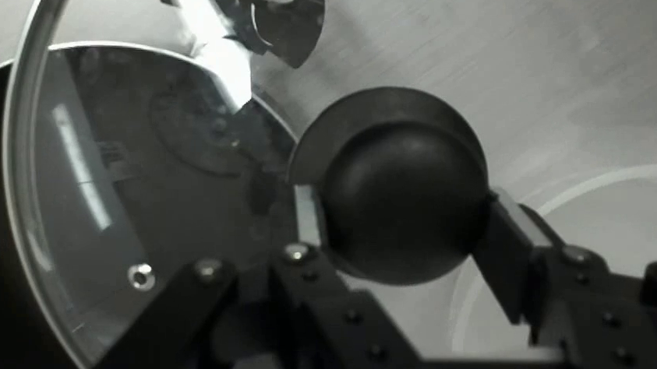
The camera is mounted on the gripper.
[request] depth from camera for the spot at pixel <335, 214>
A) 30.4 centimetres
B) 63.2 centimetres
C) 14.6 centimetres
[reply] C
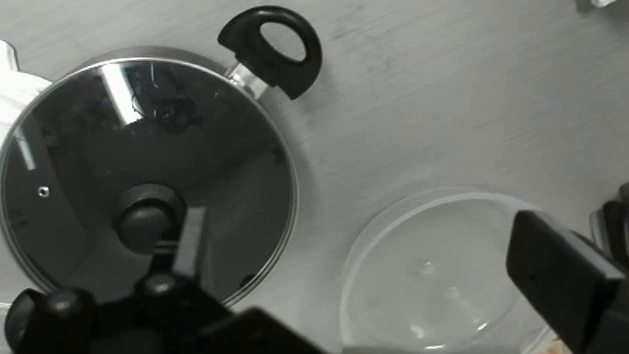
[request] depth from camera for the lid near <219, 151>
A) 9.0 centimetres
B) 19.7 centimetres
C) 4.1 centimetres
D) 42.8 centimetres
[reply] D
